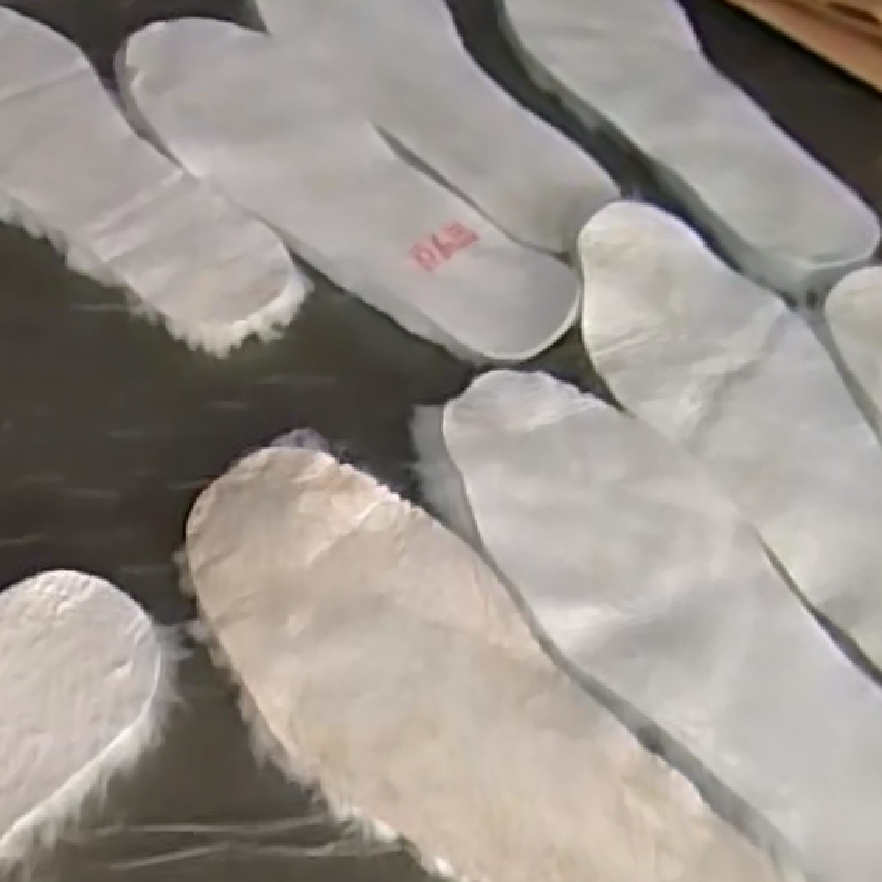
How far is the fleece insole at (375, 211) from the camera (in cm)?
52.4
